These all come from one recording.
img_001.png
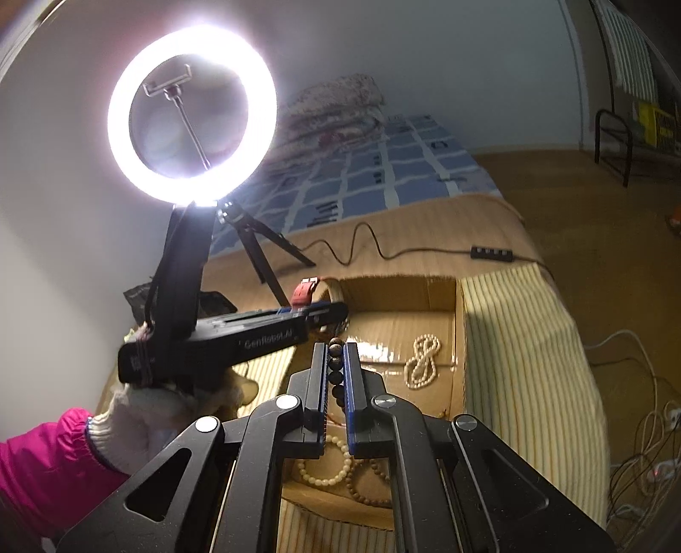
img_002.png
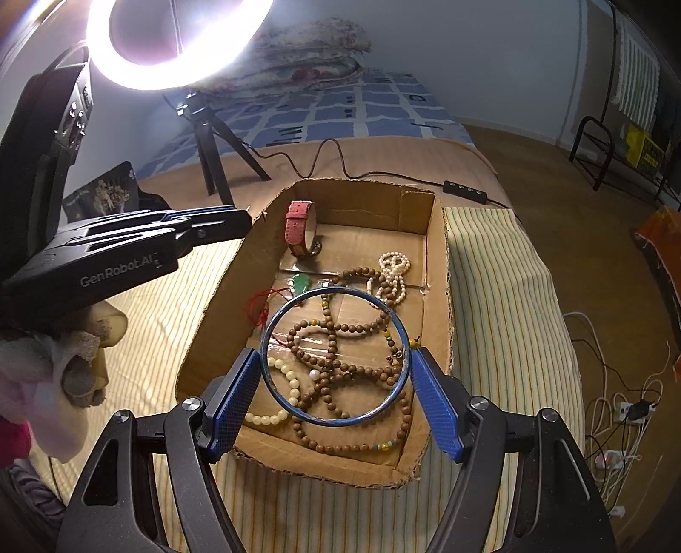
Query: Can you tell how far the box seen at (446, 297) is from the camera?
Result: 18 cm
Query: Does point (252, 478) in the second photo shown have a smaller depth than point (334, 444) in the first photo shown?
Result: Yes
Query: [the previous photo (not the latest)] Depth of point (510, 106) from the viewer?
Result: 103 cm
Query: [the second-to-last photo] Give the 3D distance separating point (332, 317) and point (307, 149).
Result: 101 cm
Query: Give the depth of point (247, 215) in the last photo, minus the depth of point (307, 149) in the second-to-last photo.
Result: -86 cm
